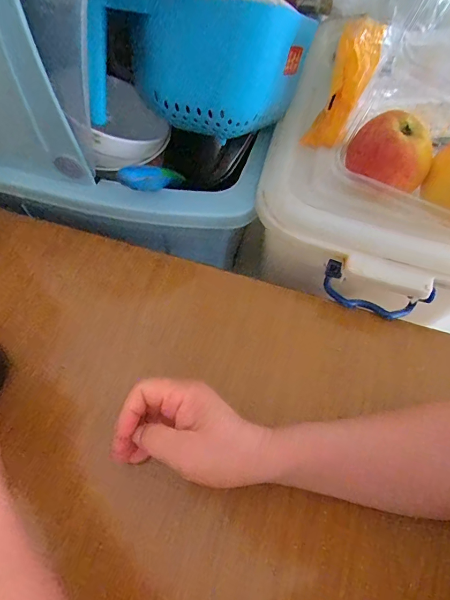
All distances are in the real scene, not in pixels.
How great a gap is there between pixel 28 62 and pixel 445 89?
0.357 m

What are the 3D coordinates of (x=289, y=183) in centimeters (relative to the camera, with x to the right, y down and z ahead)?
(6.2, -11.3, 37.7)

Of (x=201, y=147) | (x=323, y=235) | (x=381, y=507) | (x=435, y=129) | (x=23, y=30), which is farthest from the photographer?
(x=201, y=147)

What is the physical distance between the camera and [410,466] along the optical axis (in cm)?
29.6

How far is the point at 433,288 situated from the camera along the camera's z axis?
1.134ft

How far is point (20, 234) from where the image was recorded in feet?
1.409

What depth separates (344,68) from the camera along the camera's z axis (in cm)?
34.8

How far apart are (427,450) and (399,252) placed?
0.166 meters

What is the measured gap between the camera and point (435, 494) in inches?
11.51

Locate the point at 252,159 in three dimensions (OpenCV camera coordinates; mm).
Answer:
(29, -153, 424)

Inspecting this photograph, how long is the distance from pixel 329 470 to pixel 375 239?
199 millimetres

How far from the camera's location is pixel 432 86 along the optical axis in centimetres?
36.1

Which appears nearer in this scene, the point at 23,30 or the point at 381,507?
the point at 23,30

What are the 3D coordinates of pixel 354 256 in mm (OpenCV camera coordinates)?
(119, -39, 356)

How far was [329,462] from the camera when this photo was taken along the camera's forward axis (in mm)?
297

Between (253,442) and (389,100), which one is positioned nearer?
(253,442)

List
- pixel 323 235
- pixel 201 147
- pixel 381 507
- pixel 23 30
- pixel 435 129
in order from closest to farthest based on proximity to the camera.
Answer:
pixel 23 30 < pixel 381 507 < pixel 323 235 < pixel 435 129 < pixel 201 147

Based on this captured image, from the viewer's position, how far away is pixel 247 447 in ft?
0.926

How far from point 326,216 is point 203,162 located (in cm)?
21.9

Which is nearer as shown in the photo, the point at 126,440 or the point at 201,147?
the point at 126,440

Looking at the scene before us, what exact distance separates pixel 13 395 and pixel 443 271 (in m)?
0.406

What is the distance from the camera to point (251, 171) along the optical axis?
1.351 ft

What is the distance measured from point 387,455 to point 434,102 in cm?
32.5
